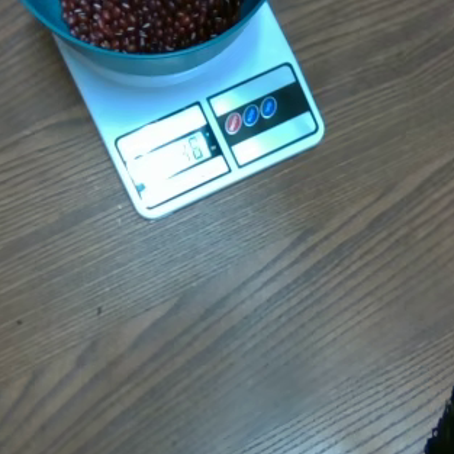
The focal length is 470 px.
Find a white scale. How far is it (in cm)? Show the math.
Location: (199, 125)
Edge pixels: (101, 134), (289, 46)
Span in the image = √((289 - 101)² + (134 - 46)²) = 208 px
Actual span ≈ 15.1 cm
Depth = focal length · actual span / span in the image = 470 · 15.1 / 208 = 34.1 cm
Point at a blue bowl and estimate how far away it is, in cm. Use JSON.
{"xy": [177, 61], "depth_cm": 27.6}
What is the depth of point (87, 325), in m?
0.34
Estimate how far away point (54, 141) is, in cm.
35.1
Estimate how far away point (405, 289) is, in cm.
36.1
